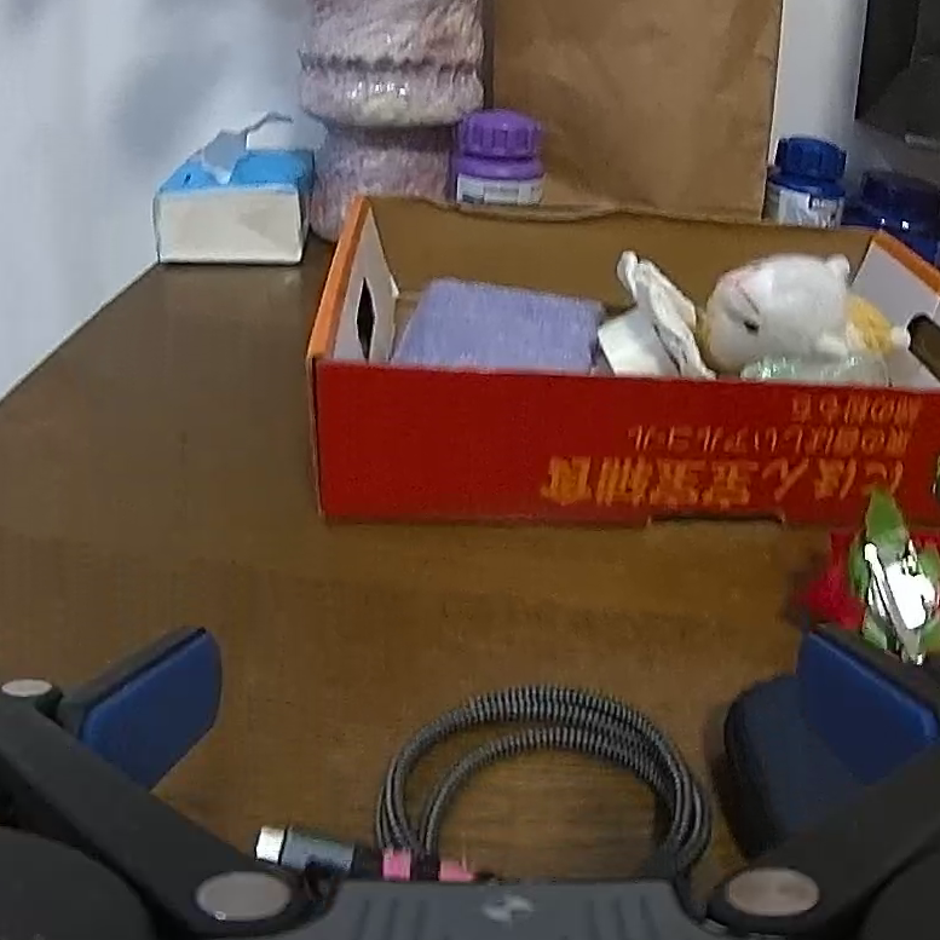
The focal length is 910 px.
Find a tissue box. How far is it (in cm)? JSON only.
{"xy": [251, 217], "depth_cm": 58.4}
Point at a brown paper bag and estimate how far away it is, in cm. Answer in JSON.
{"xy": [640, 21], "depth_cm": 58.1}
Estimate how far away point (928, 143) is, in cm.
55.5
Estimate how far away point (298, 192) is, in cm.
58.5
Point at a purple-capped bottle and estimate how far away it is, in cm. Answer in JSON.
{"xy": [500, 168], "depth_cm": 58.7}
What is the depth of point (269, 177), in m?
0.590
